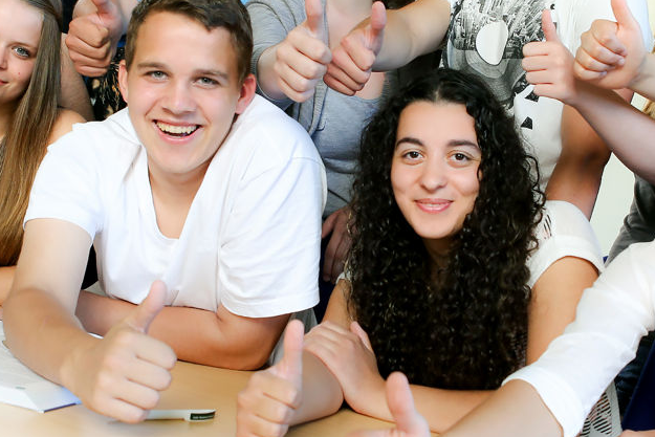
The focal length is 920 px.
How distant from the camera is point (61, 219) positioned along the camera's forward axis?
5.81 ft

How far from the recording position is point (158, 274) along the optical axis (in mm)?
1862

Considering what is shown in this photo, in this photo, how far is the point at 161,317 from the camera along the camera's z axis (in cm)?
179

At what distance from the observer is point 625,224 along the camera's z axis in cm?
225

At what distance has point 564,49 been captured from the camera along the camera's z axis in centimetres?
160

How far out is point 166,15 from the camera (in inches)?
71.2

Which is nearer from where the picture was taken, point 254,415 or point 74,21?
point 254,415

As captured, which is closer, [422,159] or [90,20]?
[422,159]

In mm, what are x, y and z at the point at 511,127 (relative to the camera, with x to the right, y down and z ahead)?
(362, -179, 1783)

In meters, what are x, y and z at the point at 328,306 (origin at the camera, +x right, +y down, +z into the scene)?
(0.00, 0.17, 1.86)

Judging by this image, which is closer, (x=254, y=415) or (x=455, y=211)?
(x=254, y=415)

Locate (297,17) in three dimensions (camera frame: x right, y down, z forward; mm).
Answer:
(-69, -463, 2115)

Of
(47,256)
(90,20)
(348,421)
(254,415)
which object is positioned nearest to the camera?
(254,415)

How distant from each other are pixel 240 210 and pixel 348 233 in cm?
28

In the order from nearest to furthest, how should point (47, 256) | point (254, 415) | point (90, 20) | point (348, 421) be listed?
point (254, 415) → point (348, 421) → point (47, 256) → point (90, 20)

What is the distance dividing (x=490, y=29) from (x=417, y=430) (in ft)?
3.93

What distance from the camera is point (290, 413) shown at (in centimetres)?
122

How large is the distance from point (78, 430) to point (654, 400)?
108cm

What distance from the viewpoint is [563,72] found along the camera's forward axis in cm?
160

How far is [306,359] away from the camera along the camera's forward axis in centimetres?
151

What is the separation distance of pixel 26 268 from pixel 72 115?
2.08ft

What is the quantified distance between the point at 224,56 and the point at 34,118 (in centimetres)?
62

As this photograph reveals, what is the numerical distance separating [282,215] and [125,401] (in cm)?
57
